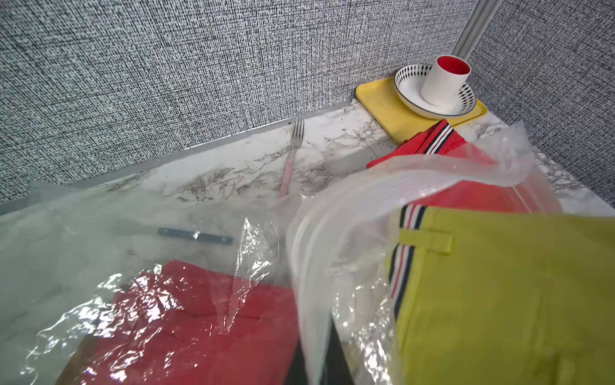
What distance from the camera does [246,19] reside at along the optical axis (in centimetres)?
35.4

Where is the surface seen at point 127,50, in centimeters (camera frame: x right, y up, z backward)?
(-27.1, 19.8, -31.1)

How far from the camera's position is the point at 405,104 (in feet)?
1.763

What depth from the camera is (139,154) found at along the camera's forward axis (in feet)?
1.343

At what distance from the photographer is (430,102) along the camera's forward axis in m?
0.541

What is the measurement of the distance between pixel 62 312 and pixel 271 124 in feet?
1.379

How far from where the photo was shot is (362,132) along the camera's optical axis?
0.489 metres

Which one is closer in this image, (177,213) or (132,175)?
(177,213)

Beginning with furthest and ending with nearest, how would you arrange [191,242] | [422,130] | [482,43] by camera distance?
1. [482,43]
2. [422,130]
3. [191,242]

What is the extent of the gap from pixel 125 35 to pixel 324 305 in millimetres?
426

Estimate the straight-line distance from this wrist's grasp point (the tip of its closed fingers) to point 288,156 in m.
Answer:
0.364

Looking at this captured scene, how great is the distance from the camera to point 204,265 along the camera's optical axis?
31.7cm

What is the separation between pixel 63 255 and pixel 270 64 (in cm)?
43.6

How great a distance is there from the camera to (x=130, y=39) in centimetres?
30.6

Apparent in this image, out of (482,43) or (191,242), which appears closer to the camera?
(191,242)

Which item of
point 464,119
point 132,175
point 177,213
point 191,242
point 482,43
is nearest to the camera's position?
point 191,242

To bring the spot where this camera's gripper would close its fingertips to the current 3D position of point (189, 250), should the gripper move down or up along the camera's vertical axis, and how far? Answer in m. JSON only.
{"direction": "down", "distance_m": 0.027}

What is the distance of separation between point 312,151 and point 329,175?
0.215ft

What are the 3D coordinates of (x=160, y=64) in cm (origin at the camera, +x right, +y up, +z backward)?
(-24.3, 19.5, -34.1)

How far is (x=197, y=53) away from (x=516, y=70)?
74.5 centimetres

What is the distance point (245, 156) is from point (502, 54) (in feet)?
2.313

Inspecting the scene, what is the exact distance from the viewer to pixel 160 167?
0.397 metres

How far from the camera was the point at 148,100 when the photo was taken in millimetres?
364

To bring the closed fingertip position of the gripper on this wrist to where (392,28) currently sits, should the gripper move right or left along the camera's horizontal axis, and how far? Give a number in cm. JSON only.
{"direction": "right", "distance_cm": 18.2}

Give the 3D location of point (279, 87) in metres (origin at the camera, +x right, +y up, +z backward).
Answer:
(-0.074, 0.219, -0.461)

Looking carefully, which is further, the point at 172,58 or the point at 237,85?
the point at 237,85

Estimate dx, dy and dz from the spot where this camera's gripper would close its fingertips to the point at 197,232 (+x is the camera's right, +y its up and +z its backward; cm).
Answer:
(-18.4, -0.4, -24.4)
